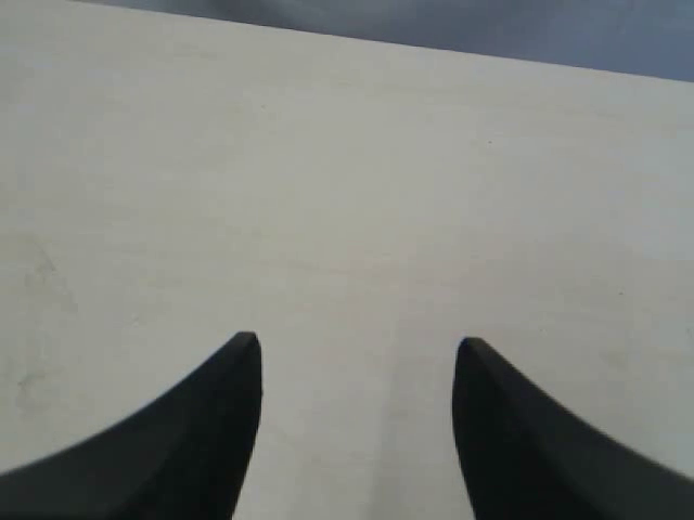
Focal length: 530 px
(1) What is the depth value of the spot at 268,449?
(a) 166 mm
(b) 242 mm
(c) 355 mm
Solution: b
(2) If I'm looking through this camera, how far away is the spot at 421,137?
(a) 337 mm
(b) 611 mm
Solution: a
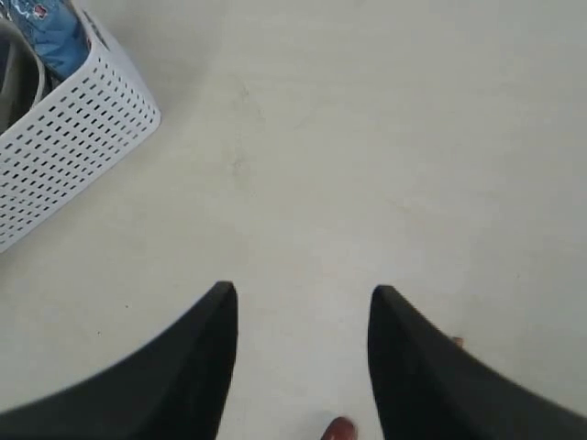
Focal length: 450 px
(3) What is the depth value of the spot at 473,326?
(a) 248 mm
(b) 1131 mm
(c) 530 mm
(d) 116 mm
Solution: a
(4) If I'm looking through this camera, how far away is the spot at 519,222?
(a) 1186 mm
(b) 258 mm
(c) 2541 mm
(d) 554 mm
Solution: b
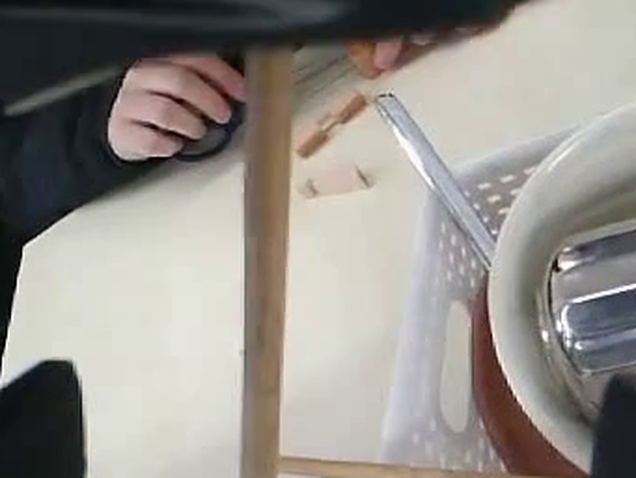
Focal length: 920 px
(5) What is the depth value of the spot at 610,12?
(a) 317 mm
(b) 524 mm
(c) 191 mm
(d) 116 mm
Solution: b
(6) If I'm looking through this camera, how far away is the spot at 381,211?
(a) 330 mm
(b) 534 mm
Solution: b
